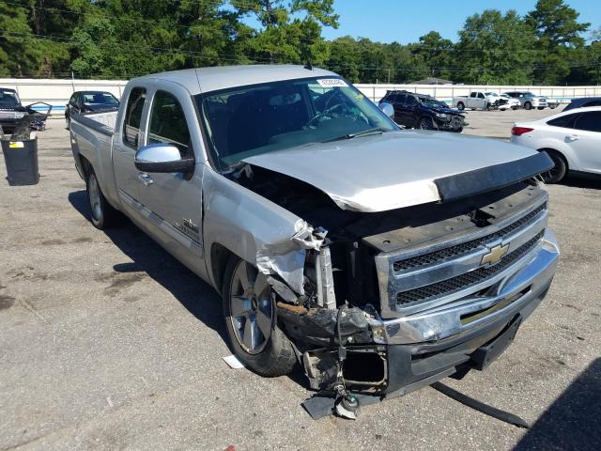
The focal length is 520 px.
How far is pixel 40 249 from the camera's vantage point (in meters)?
6.20

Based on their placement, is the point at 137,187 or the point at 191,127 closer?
the point at 191,127

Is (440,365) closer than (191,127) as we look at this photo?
Yes

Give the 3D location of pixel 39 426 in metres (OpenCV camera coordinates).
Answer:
(-1.50, 1.15, 3.00)

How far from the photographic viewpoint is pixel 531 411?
3.05 meters

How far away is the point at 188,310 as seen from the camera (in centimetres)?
448

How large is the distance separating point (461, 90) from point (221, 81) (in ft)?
187

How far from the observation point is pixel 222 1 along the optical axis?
52.1m

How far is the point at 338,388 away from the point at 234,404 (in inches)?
28.3

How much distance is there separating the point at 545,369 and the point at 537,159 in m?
1.39

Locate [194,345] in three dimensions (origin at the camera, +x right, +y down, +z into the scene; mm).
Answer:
(-785, 890, 3883)

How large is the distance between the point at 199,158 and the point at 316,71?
1744mm

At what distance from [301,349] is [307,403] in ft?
0.99

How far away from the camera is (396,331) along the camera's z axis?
265cm

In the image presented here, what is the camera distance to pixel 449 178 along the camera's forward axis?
9.22 ft

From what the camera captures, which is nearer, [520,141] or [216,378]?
[216,378]

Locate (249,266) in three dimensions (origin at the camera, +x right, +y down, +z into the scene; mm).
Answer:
(-319, 255, 3256)

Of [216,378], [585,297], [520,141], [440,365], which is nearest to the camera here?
[440,365]

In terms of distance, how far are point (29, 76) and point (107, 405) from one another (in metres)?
54.1

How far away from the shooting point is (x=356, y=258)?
8.97ft

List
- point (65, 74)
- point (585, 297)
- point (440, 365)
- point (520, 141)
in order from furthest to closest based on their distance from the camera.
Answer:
point (65, 74)
point (520, 141)
point (585, 297)
point (440, 365)

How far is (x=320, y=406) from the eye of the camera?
2.91 meters

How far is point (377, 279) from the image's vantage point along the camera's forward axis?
2.63 metres
